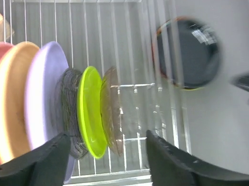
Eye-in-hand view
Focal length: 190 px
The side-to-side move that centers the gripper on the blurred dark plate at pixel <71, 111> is 0.047 metres to the left.
